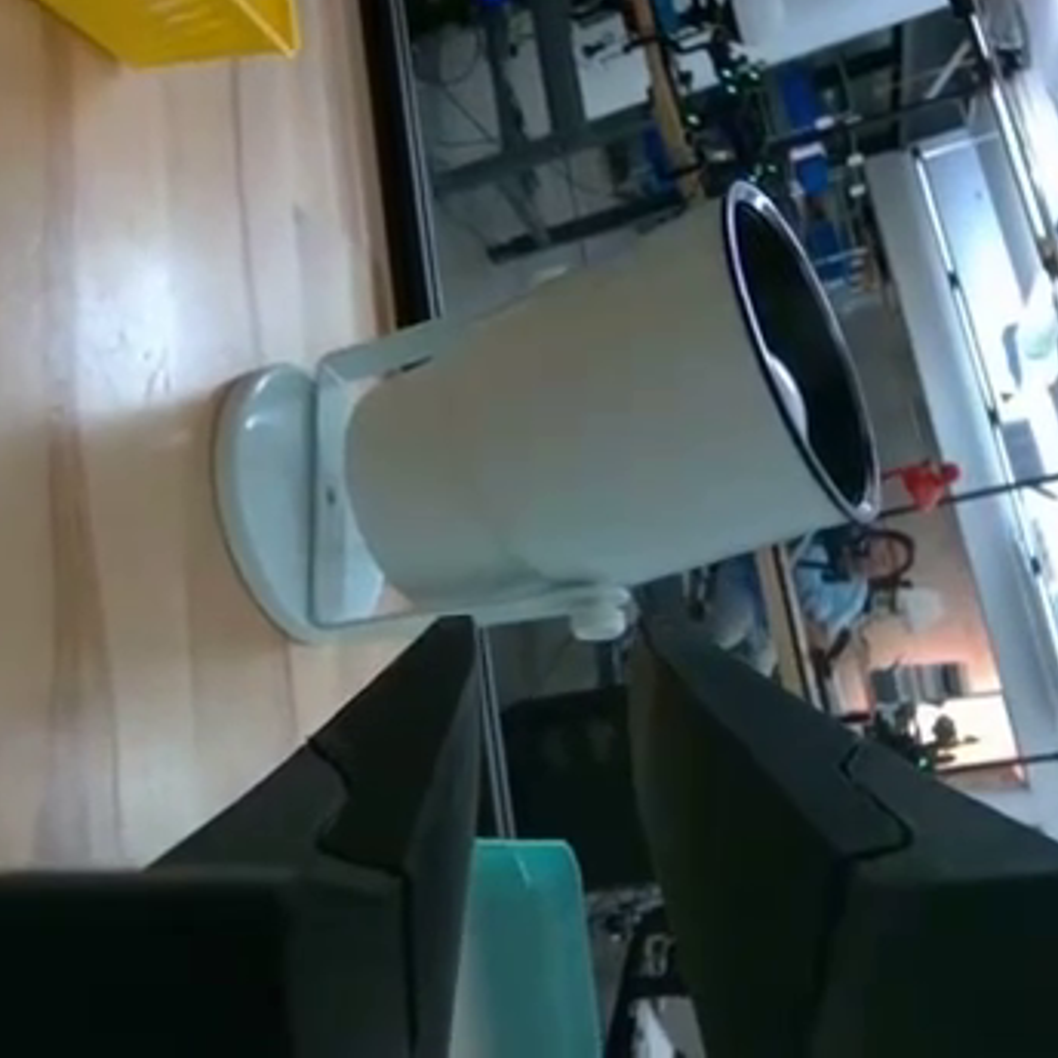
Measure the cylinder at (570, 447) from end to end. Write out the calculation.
Actual size ≈ 17.7 cm
Edges: (365, 533), (842, 334)
Size in pixels = √((842 - 365)² + (533 - 334)²) = 517 px
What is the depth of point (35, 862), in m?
0.23
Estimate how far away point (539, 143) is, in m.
3.24
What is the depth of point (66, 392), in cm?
27.3
